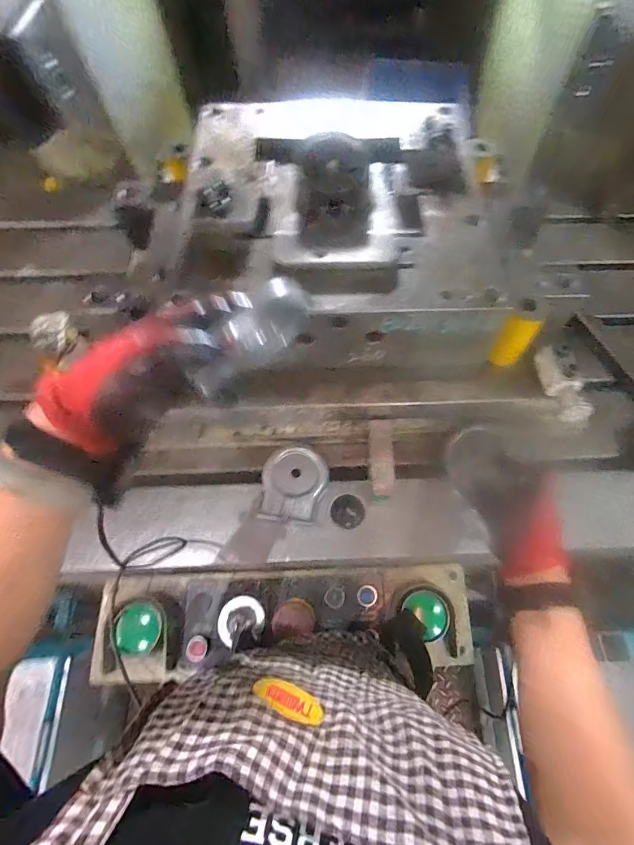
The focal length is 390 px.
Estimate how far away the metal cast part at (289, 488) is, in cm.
61.5
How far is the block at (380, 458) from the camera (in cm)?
55.4
